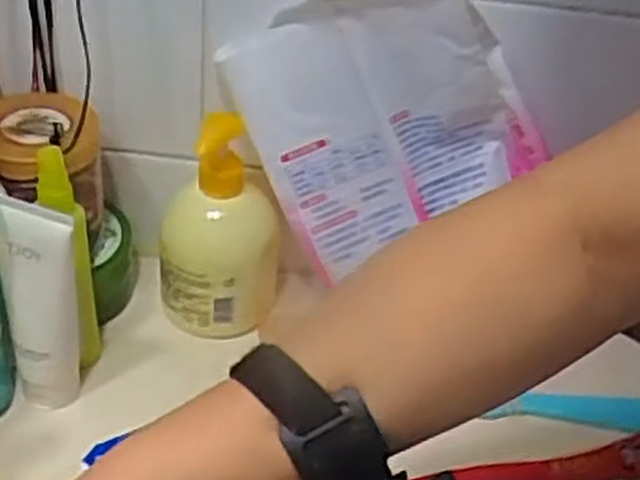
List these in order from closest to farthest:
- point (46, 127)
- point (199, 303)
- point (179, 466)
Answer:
point (179, 466), point (46, 127), point (199, 303)

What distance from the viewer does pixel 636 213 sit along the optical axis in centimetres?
34.2

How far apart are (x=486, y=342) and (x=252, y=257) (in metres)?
0.311

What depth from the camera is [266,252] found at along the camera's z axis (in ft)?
2.151

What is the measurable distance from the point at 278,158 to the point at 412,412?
288mm

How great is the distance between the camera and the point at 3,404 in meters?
0.590

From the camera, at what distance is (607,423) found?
2.059 ft

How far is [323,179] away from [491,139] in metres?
0.117

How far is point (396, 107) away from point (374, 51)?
0.141ft

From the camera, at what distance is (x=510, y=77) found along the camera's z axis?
1.950ft

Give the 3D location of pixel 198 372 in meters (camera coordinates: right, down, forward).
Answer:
(-0.088, 0.097, 0.656)

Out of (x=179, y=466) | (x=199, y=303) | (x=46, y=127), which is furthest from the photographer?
(x=199, y=303)

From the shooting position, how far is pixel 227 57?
0.585 metres

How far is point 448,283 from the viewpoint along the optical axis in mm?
356

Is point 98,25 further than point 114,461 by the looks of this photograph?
Yes

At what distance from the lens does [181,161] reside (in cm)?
67.2

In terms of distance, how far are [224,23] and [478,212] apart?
274mm

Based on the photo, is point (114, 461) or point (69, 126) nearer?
point (114, 461)

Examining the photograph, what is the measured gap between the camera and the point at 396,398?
36.0cm

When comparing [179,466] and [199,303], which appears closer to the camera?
[179,466]

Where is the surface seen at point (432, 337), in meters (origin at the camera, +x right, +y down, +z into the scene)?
(0.044, 0.038, 0.356)

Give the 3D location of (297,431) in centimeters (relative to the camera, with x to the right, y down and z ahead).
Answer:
(-0.9, 7.5, 35.2)

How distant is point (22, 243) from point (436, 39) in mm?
279
